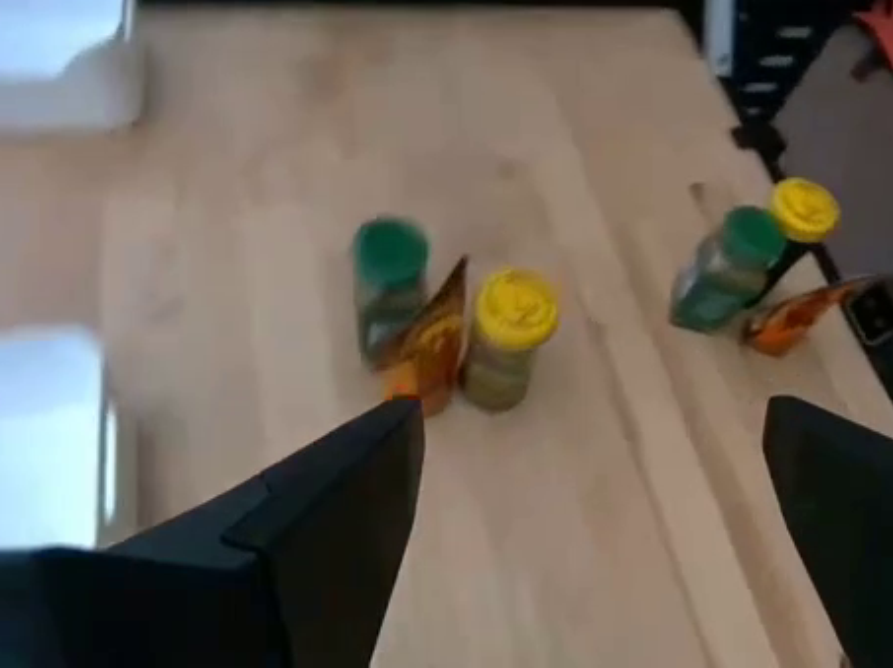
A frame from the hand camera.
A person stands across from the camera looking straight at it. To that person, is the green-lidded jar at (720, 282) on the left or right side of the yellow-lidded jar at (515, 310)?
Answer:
left
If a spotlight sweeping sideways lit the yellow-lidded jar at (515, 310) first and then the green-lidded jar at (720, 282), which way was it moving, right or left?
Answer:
right
